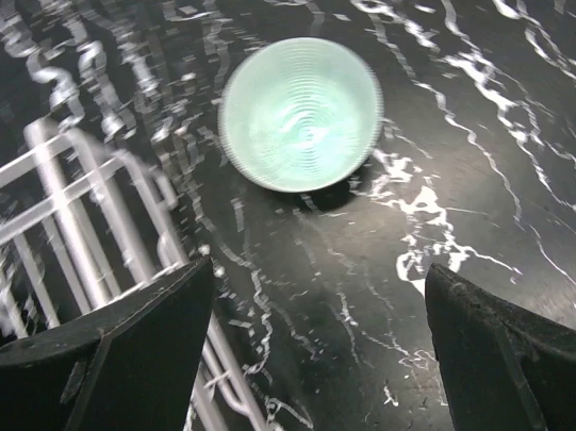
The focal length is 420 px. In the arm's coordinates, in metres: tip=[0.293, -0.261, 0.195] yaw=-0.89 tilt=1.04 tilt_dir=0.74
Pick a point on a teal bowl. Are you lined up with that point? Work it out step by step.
Teal bowl: pixel (300, 113)
Going straight down, the gripper lands at: (344, 279)
Error right in the image ≈ -0.031 m
Error up in the image ≈ 0.123 m
Image right, in the arm's axes = (cos(yaw), sin(yaw)) = (cos(-0.89), sin(-0.89)) = (0.629, -0.777)
Image up, in the arm's axes = (-sin(yaw), cos(yaw)) = (0.777, 0.629)
Move = error right · image right + error up · image up = -0.031 · (0.629, -0.777) + 0.123 · (0.777, 0.629) = (0.076, 0.101) m
Goal = tip + move = (0.293, -0.261) + (0.076, 0.101) = (0.369, -0.160) m
Distance to move = √(0.076² + 0.101²) = 0.126 m
Lined up (within 0.02 m)? 0.126 ≥ 0.02, so no
